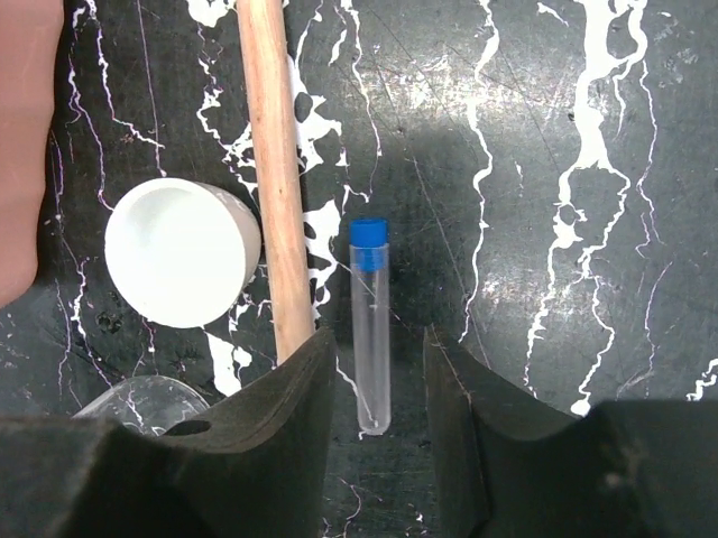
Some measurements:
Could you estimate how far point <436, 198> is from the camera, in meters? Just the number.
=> 0.172
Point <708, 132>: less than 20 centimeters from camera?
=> yes
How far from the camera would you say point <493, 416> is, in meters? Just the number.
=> 0.075
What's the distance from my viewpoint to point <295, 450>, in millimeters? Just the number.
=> 89
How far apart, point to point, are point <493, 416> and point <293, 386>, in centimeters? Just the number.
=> 4.0
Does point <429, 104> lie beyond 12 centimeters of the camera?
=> yes
